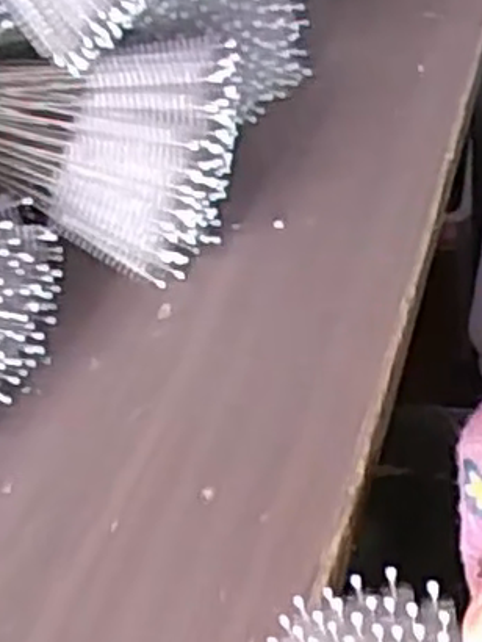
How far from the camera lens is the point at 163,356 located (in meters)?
0.422

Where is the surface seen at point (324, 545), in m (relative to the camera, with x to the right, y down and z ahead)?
(0.028, 0.076, 0.342)

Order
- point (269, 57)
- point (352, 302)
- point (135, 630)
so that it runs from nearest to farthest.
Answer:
point (135, 630), point (352, 302), point (269, 57)

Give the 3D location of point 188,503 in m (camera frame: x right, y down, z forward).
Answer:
(-0.018, 0.064, 0.363)

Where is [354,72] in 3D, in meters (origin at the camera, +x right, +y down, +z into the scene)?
(0.061, -0.132, 0.552)

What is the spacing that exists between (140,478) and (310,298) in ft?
0.373

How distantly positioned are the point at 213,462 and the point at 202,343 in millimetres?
68

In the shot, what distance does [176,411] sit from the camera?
0.395 meters

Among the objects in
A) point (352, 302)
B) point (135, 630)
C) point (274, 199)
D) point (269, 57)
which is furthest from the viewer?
point (269, 57)

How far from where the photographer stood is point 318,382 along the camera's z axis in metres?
0.397

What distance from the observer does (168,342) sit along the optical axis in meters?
0.428

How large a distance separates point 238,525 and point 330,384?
0.236ft

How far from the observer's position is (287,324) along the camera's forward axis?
1.400 ft

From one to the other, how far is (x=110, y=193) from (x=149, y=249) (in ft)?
0.089

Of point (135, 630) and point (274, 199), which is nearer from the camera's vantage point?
point (135, 630)

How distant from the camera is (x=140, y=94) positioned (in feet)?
1.415

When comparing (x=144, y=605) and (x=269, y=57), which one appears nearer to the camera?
(x=144, y=605)

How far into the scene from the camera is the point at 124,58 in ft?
1.474

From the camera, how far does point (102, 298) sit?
446mm

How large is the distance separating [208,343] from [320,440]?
74mm

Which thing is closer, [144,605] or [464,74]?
[144,605]

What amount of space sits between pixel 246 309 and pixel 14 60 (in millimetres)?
143

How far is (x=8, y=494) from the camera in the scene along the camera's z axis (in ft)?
1.240
